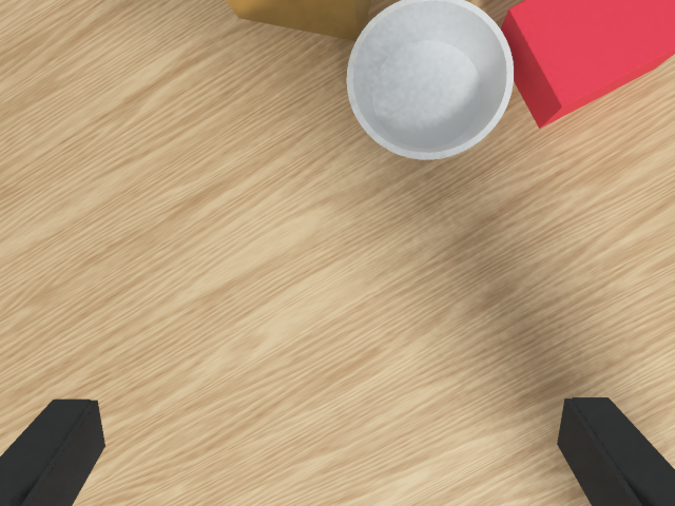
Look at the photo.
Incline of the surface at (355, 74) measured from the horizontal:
77 deg
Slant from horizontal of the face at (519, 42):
90 deg
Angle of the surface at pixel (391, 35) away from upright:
17 deg
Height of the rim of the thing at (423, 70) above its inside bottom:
0.046 meters
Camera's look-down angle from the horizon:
83 deg
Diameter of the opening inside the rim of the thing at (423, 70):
0.111 meters
